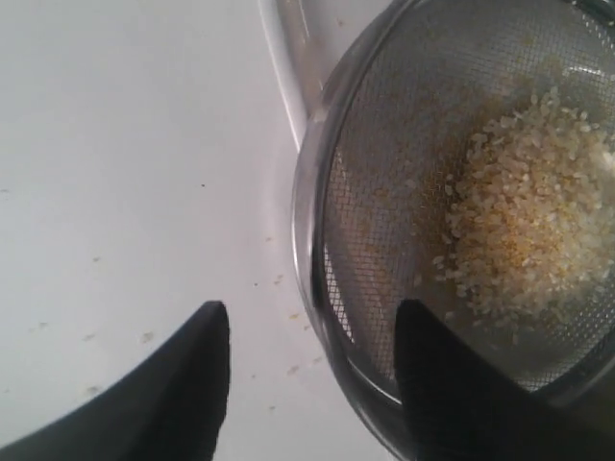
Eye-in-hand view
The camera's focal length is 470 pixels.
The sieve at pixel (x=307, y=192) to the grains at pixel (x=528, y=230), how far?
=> 9.5 cm.
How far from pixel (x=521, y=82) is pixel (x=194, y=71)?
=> 14.0 cm.
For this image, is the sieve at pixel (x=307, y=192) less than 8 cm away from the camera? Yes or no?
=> No.
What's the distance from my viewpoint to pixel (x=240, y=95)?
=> 19.2 cm.
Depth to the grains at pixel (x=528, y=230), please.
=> 20.1 cm.
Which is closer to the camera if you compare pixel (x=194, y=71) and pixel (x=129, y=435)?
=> Pixel (x=129, y=435).
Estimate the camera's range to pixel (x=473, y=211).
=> 20.1 cm.
